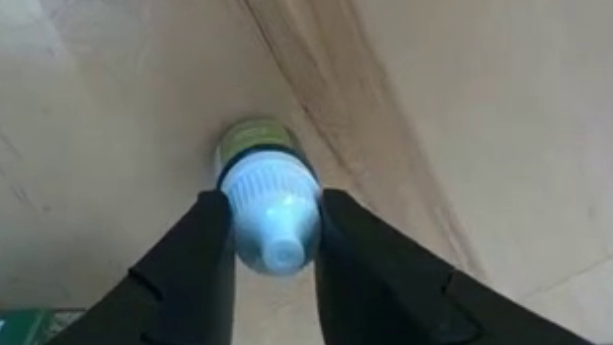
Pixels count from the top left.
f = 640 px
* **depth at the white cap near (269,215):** 0.10 m
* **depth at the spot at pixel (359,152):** 0.14 m
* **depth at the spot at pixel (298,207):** 0.10 m
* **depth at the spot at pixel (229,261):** 0.09 m
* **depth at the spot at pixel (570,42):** 0.14 m
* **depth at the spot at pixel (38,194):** 0.13 m
